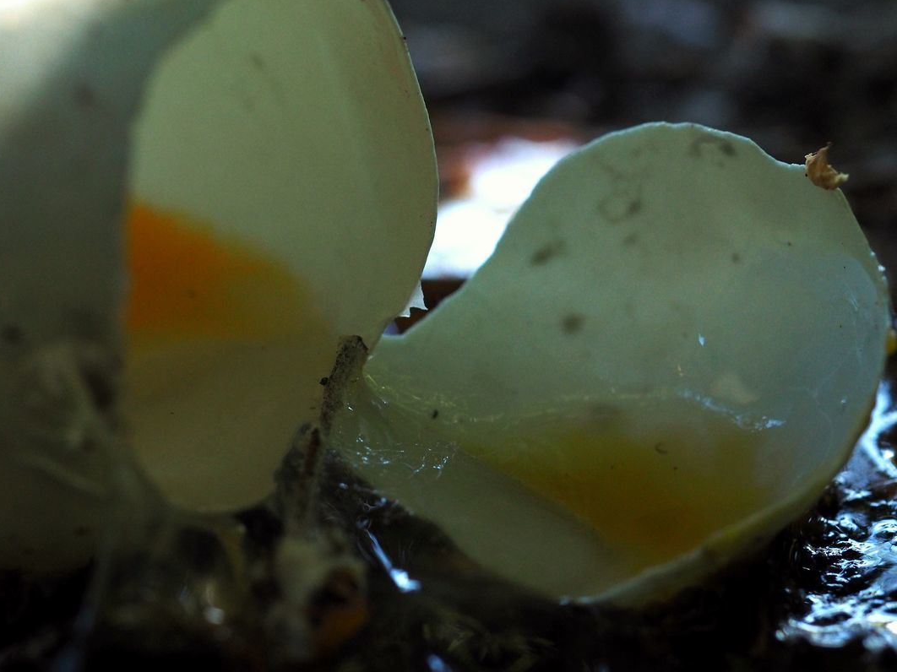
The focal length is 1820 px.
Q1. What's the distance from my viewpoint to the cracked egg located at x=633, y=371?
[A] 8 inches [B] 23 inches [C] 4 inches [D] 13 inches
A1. C

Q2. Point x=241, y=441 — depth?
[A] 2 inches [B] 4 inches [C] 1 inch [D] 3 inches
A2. B

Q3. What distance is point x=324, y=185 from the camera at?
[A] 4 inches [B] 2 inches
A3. A

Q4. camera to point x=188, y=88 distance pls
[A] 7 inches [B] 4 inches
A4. B

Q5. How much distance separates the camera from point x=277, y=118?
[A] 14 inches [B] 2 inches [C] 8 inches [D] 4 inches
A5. D

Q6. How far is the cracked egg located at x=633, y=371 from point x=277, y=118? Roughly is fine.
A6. 1 inch

